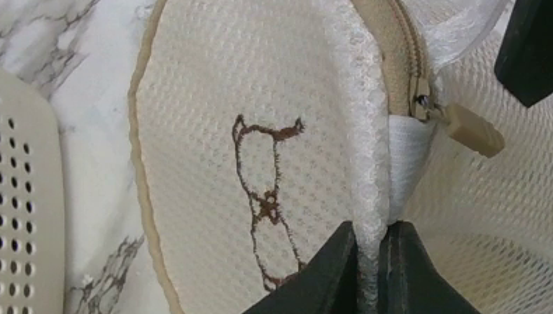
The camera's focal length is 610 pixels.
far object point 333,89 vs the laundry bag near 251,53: The laundry bag near 251,53.
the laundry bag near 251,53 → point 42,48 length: 27 centimetres.
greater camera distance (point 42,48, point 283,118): Point 42,48.
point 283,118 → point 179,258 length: 7 centimetres.
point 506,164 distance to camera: 17 centimetres.
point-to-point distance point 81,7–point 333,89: 30 centimetres.
